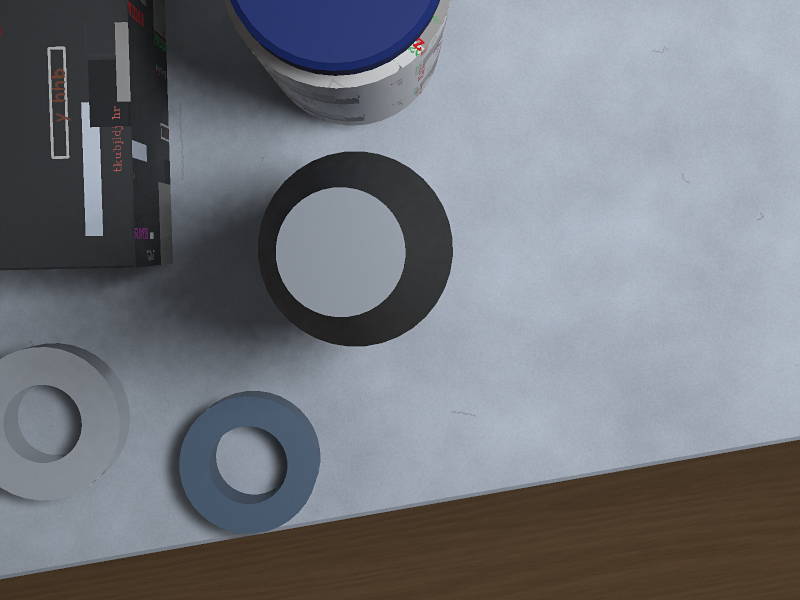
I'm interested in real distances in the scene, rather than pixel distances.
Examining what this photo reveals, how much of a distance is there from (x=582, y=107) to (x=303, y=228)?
257mm

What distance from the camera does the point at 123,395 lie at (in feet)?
1.680

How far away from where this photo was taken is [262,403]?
498mm

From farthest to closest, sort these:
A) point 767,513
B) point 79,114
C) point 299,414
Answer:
point 767,513, point 299,414, point 79,114

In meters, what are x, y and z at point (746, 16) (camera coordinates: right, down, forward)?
(0.144, -0.118, 0.509)

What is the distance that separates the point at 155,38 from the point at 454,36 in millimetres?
122

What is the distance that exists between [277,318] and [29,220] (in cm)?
11.7

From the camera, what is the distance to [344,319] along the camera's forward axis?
0.349 m

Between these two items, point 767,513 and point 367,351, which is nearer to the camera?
point 367,351

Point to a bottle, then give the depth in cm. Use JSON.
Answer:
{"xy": [355, 248], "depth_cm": 28.3}

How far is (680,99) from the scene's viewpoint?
51.1 centimetres

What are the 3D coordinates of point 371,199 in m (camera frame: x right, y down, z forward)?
(-0.007, -0.023, 0.282)

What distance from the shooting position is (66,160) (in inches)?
17.27

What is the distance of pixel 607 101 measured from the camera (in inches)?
20.11

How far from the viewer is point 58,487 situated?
0.500 metres

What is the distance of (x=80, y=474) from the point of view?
49.9cm

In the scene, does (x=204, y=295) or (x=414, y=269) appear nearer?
(x=414, y=269)

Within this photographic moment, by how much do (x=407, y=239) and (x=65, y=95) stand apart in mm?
168
